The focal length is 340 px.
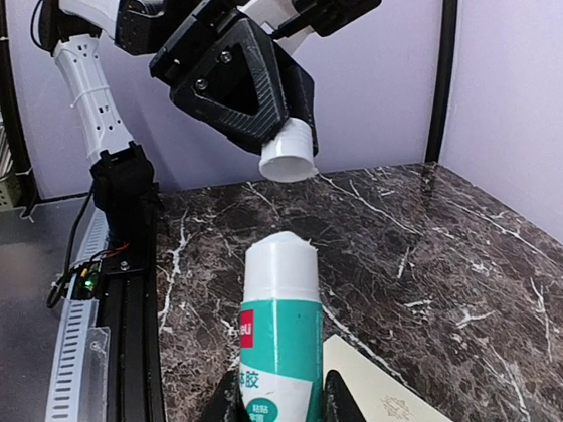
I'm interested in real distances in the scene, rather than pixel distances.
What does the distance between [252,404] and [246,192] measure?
2.011 ft

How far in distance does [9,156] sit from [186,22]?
26.22 inches

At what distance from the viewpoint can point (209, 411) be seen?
6.9 cm

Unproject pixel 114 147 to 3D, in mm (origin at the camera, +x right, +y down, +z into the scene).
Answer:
(-231, -88, 432)

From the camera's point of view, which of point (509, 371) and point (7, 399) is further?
point (509, 371)

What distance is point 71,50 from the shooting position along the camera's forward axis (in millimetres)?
390

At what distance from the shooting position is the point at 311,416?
75mm

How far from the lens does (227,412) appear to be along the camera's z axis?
0.229 ft

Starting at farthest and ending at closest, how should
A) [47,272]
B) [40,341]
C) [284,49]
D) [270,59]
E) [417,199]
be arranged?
[417,199] → [47,272] → [40,341] → [284,49] → [270,59]

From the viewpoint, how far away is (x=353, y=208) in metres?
0.626

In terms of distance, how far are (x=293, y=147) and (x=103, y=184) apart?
1.206ft

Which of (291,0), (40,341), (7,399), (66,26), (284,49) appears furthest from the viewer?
(66,26)

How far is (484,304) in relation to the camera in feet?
1.304

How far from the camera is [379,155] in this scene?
863 millimetres

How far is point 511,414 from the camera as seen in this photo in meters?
0.253

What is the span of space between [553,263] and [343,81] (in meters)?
0.576

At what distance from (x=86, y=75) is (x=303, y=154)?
420mm

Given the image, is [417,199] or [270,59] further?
[417,199]

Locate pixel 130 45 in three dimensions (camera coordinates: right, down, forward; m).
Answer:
(-0.141, -0.154, 0.274)

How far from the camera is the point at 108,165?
42.2 centimetres

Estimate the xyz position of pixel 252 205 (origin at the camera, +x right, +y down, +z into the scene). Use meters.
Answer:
(-0.053, -0.010, 0.631)

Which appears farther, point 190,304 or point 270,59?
point 190,304

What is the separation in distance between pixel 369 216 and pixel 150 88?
0.482m
